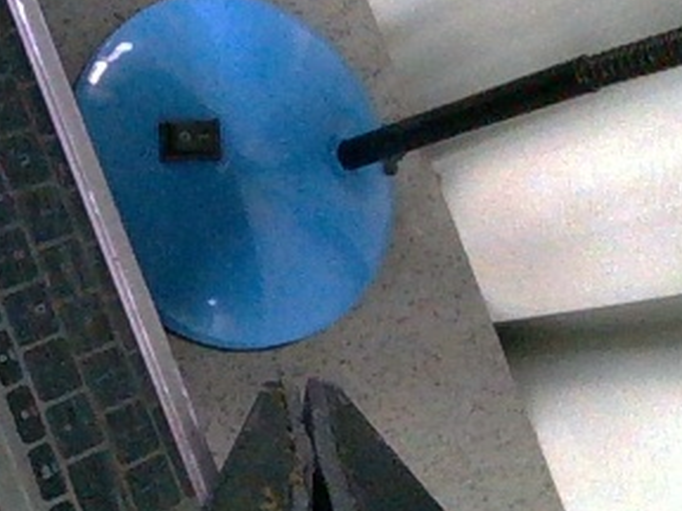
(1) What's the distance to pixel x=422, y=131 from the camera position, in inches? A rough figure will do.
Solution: 13 in
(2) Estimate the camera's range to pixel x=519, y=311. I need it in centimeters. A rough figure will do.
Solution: 43 cm
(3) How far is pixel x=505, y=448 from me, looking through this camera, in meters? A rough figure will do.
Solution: 0.42 m
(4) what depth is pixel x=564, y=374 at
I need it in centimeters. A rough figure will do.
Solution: 44 cm
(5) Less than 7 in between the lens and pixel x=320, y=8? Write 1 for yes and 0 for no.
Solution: 0
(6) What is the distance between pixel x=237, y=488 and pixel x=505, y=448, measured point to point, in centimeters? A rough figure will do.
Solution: 36 cm
